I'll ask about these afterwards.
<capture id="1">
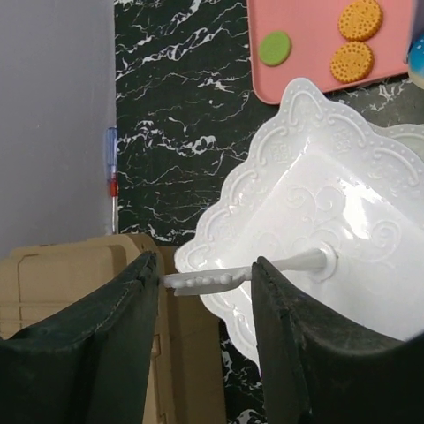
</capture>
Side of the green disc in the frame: right.
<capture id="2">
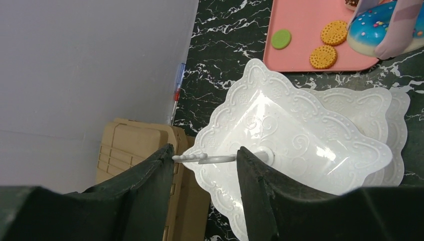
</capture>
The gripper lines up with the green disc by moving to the right.
